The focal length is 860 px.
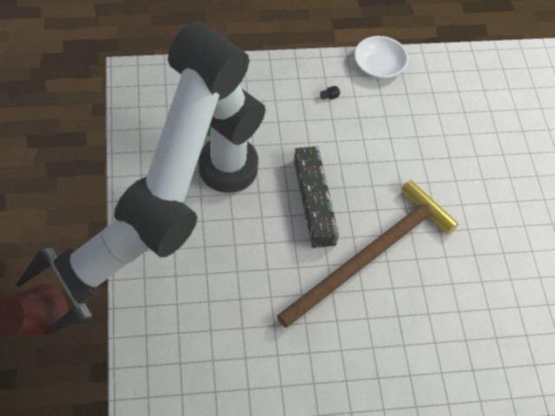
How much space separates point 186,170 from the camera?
116.3 centimetres

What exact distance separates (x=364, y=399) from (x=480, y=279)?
0.944ft

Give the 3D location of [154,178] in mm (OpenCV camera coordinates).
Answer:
(-164, -40, 1156)

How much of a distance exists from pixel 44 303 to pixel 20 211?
112.9cm

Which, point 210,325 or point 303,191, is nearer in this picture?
point 210,325

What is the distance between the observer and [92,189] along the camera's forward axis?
2337 millimetres

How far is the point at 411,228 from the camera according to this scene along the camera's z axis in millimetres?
1422

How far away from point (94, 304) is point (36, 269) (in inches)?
38.04

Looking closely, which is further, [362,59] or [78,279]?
[362,59]

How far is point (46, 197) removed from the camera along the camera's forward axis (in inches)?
91.16

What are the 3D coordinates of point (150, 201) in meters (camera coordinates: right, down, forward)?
(-0.169, -0.009, 1.145)

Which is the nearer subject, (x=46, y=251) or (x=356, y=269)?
(x=46, y=251)

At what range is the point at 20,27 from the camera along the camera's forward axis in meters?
2.627

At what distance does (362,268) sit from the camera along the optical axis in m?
1.381

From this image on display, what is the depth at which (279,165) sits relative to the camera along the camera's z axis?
1494 mm

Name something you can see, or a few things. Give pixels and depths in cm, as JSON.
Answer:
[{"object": "plug", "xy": [330, 93], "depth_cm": 156.3}, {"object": "bowl", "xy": [381, 56], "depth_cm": 163.4}, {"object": "box", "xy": [316, 197], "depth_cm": 142.0}, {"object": "hammer", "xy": [372, 250], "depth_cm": 138.6}]

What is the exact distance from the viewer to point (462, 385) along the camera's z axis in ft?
4.272

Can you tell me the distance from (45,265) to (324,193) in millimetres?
466
